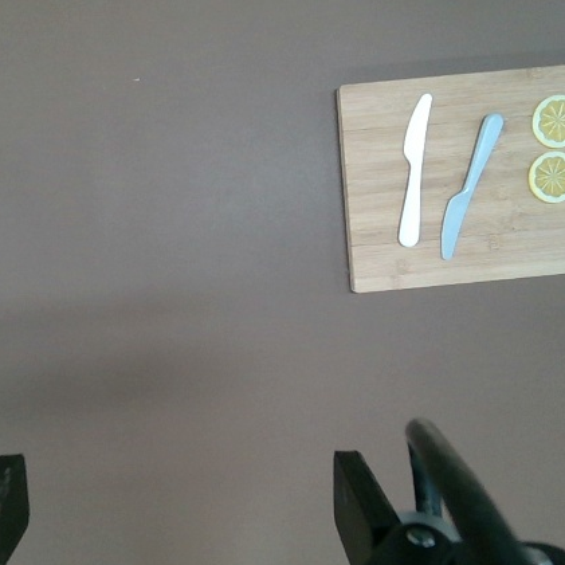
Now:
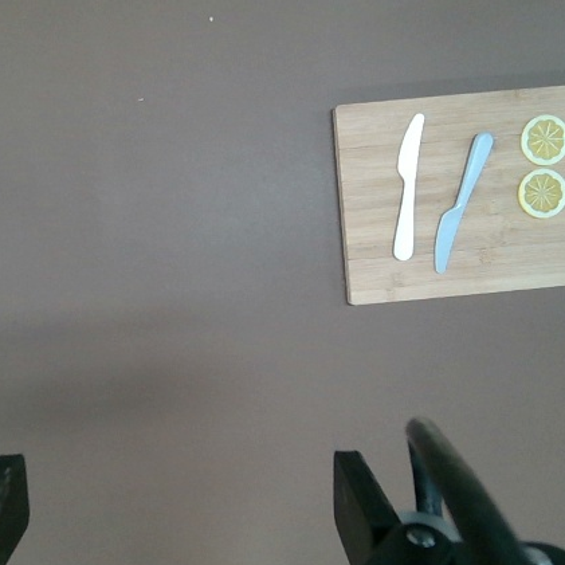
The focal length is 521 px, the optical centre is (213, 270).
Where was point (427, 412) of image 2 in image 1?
[432, 406]
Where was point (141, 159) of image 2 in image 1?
[137, 141]
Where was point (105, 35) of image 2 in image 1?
[99, 12]
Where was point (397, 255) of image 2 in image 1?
[403, 241]
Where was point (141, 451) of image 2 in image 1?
[139, 442]
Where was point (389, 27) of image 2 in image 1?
[396, 3]
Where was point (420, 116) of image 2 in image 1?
[428, 96]
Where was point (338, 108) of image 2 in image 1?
[343, 88]
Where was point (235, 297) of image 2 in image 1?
[235, 284]
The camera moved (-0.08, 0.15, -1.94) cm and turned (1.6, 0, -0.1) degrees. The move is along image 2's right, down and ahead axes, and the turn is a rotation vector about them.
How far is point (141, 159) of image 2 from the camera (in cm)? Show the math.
Match in image 1: (137, 141)
Lens distortion: small
With the camera's turn undone = (137, 141) rotated by (-1.6, 0, 0.1) degrees = (138, 156)
Shift in x = 138 - 141 = -3 px, too small to triangulate
Depth by eye ≈ 62.5 cm
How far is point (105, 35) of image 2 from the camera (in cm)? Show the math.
Match in image 1: (99, 12)
Lens distortion: small
With the camera's turn undone = (99, 12) rotated by (-1.6, 0, 0.1) degrees = (101, 30)
Shift in y = 30 - 35 = -5 px, too small to triangulate
Depth by eye ≈ 61.7 cm
